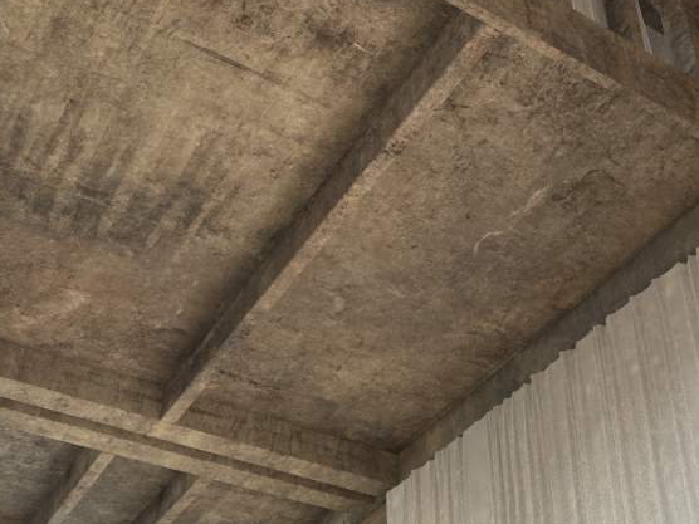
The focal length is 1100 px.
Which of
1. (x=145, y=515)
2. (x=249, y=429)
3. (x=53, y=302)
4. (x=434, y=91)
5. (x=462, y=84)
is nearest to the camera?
(x=434, y=91)

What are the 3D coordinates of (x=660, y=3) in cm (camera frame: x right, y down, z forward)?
(323, -265, 1186)

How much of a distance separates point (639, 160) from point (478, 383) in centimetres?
430

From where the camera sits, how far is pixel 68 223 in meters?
12.3

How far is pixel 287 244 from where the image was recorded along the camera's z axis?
40.0 feet

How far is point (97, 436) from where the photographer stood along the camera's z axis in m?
14.7

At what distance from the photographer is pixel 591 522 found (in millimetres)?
11350

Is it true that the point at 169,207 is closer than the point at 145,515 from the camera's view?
Yes

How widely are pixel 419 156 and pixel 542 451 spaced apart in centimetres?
377

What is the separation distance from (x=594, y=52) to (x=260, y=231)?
4174 mm

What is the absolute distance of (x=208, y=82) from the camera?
1085 centimetres

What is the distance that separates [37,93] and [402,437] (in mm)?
7213

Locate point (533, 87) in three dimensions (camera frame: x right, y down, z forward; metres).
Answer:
(1.76, -1.64, 10.83)

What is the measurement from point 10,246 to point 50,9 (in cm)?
329

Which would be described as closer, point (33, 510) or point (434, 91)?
point (434, 91)

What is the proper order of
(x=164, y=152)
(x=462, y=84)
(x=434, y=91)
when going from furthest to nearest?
1. (x=164, y=152)
2. (x=462, y=84)
3. (x=434, y=91)

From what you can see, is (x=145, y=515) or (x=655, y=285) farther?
(x=145, y=515)

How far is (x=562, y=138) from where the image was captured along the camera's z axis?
1132cm

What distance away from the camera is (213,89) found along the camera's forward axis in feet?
35.8

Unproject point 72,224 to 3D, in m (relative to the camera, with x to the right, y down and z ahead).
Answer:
(-2.95, -0.37, 12.34)

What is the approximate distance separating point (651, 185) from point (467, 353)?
350 centimetres

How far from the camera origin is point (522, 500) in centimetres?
1264

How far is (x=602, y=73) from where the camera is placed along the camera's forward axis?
32.7 ft
